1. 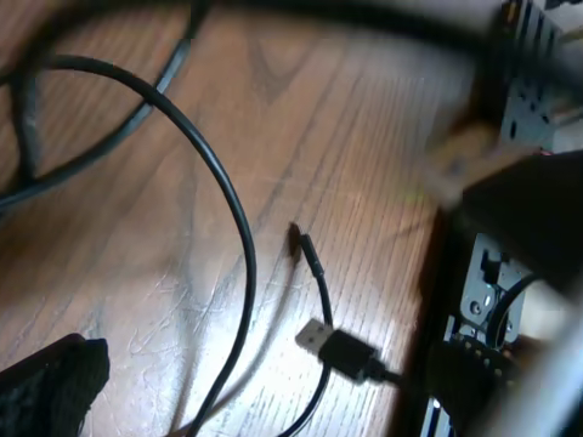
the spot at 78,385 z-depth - 8 centimetres
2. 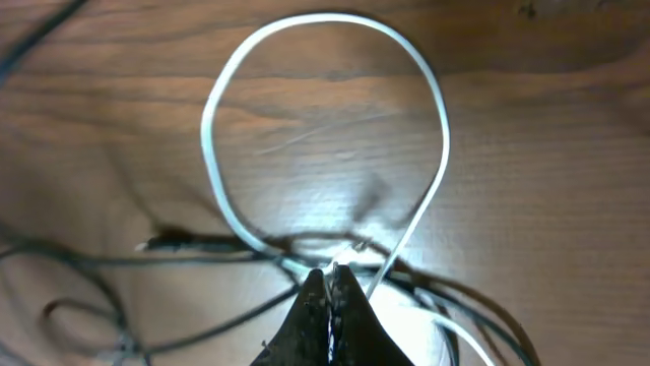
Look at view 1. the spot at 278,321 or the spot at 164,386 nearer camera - the spot at 164,386
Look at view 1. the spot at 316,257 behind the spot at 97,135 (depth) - 5 centimetres
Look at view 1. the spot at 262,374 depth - 22 centimetres
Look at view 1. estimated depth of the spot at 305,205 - 25 centimetres
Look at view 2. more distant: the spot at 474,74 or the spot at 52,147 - the spot at 52,147
